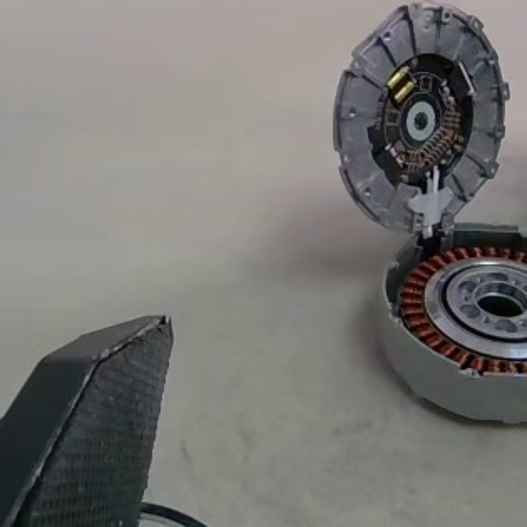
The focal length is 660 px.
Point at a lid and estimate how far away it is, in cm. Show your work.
Location: (422, 97)
Opposite edges: (399, 228), (440, 4)
Apparent size = sqrt((440 - 399)^2 + (228 - 4)^2) = 228 px
True size ≈ 8.4 cm
Distance = focal length * true size / apparent size = 660 * 8.4 / 228 = 24.3 cm
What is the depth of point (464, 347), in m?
0.23
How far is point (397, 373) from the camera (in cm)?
24.7
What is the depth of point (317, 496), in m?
0.21
